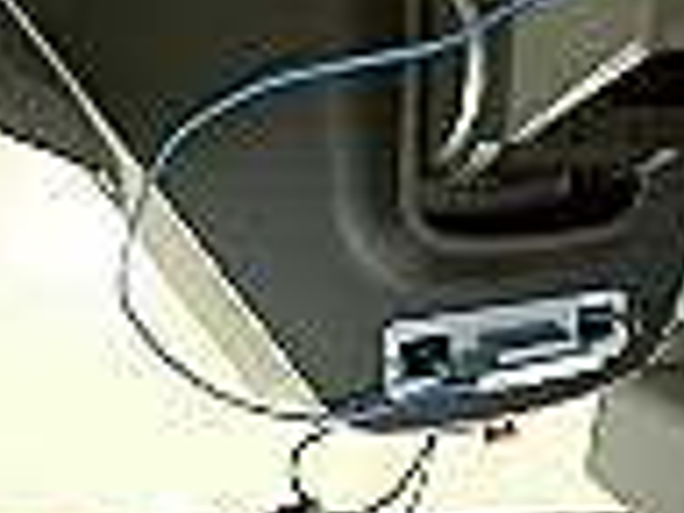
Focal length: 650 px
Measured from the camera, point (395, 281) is 0.422 m away.
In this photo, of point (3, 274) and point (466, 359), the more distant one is point (3, 274).
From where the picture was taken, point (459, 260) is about 0.434 m away.
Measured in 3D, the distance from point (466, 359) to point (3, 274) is 0.474 m.
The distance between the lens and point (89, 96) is 0.361 m.
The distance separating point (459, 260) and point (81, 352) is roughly 0.454 m.
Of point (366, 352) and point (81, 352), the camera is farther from point (81, 352).
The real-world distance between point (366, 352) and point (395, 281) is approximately 0.051 m.
